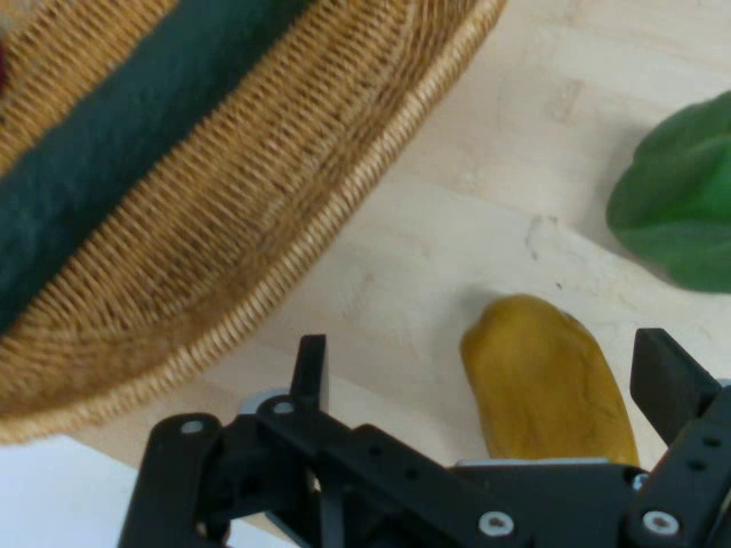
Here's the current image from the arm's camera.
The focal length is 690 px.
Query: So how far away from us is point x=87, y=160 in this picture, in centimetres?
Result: About 24.2 centimetres.
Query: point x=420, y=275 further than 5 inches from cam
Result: Yes.
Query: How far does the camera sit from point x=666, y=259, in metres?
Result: About 0.269 metres.
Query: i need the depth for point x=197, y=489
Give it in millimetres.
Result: About 109 millimetres.
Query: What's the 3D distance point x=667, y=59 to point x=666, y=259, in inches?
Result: About 4.2 inches.
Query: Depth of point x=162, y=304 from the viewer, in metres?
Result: About 0.301 metres.
